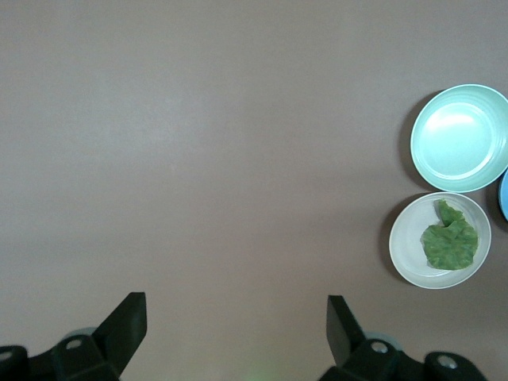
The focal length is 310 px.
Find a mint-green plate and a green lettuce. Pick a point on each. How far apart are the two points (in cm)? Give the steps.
Mint-green plate: pixel (459, 136), depth ≈ 58.2 cm
Green lettuce: pixel (450, 242), depth ≈ 60.9 cm
Offset across the image ≈ 20.6 cm
Depth offset = 60.9 − 58.2 = 2.7 cm
Straight-line distance = √(offset across the image² + depth offset²) = √(20.6² + 2.7²) = 20.8 cm
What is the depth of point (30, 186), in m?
0.61
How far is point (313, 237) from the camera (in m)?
0.62
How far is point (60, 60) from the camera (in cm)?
57.3
